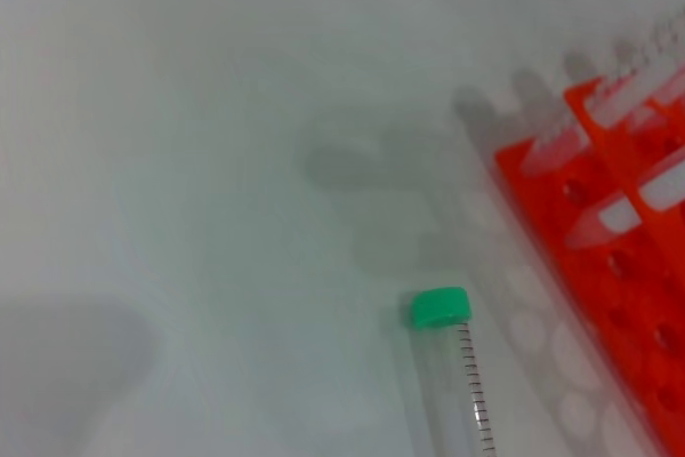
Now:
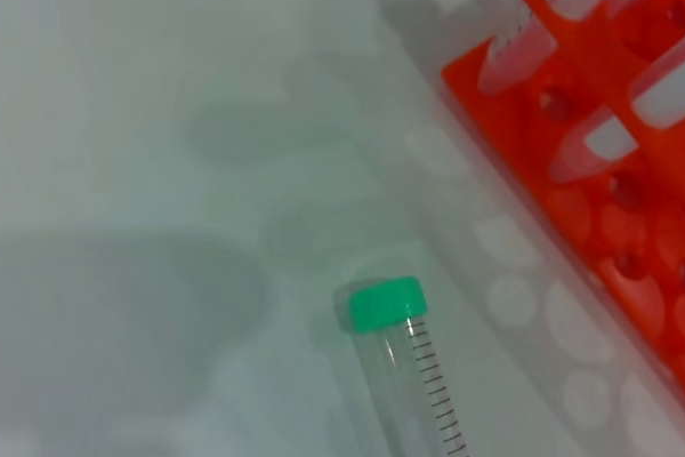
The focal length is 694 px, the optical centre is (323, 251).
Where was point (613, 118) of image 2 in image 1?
[625, 198]
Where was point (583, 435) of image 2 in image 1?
[572, 442]
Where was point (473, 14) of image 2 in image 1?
[518, 119]
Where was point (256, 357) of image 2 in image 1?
[341, 329]
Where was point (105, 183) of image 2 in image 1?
[250, 183]
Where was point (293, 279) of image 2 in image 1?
[373, 279]
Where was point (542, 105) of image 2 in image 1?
[564, 192]
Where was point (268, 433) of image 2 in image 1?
[344, 386]
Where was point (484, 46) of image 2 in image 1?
[530, 141]
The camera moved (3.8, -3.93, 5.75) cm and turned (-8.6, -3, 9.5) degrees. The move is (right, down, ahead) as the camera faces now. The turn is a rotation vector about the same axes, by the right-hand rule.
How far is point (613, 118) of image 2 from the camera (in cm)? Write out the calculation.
Match in image 1: (625, 198)
Lens distortion: small
With the camera's turn undone = (625, 198) rotated by (8.6, 3, -9.5) degrees = (656, 33)
Parallax in y = 33 - 118 = -85 px
Pixels from centre = 33 - 251 = -218 px
Depth = (focal length * move down - pixels from centre * move ahead) / parallax = (694 * (-3.93) - (-218) * 5.75) / (-85) = (-2727.42 - (-1253.5)) / (-85) = -1473.92 / (-85) = 17.3 cm
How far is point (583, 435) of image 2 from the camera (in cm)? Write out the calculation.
Match in image 1: (572, 442)
Lens distortion: small
With the camera's turn undone = (572, 442) rotated by (8.6, 3, -9.5) degrees = (627, 291)
Parallax in y = 291 - 435 = -144 px
Pixels from centre = 291 - 251 = 40 px
Depth = (focal length * move down - pixels from centre * move ahead) / parallax = (694 * (-3.93) - 40 * 5.75) / (-144) = (-2727.42 - 230) / (-144) = -2957.42 / (-144) = 20.5 cm
